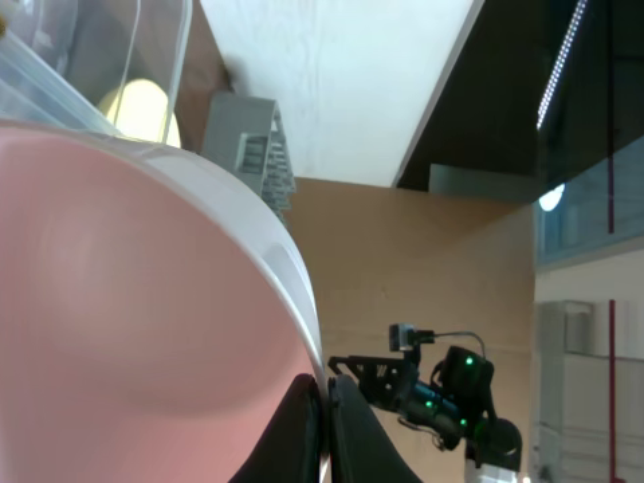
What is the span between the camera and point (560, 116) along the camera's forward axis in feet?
3.056

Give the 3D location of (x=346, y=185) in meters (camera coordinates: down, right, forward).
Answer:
(-0.157, 0.069, 1.232)

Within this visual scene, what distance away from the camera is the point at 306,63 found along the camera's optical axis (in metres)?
0.715

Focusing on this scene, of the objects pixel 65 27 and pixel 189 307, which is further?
pixel 65 27

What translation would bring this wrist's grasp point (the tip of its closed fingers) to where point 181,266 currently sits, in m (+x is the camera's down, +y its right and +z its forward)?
(-0.026, -0.043, 0.044)

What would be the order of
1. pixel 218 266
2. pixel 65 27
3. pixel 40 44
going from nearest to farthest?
pixel 218 266, pixel 40 44, pixel 65 27

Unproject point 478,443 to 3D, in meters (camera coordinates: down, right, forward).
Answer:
(0.282, 0.218, 0.606)

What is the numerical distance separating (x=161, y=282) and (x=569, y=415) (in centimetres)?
323.2

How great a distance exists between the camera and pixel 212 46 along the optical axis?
67.0cm

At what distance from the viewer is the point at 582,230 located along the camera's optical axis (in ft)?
8.352

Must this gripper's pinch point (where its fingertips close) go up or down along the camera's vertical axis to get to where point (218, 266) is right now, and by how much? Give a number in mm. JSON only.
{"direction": "up", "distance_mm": 26}

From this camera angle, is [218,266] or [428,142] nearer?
[218,266]

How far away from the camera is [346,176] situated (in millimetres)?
1198

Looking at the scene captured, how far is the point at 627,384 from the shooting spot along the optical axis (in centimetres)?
236.6

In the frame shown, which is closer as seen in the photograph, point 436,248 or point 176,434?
point 176,434

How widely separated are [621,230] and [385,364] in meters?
2.270

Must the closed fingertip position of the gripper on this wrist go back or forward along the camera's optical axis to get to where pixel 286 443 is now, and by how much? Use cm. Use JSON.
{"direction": "back", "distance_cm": 2.9}

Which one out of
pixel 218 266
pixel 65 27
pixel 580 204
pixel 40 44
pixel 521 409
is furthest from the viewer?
pixel 580 204

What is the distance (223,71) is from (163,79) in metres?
0.256

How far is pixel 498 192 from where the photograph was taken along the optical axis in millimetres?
1215

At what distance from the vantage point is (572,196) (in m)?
2.620

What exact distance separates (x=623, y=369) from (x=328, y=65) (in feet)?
8.347

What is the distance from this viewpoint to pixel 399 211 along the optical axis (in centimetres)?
121.5

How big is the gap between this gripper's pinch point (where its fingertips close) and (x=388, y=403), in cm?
53.0

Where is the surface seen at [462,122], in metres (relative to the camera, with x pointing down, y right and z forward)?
(-0.245, 0.289, 0.902)

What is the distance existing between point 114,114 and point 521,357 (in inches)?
43.81

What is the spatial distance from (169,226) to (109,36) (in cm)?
34.0
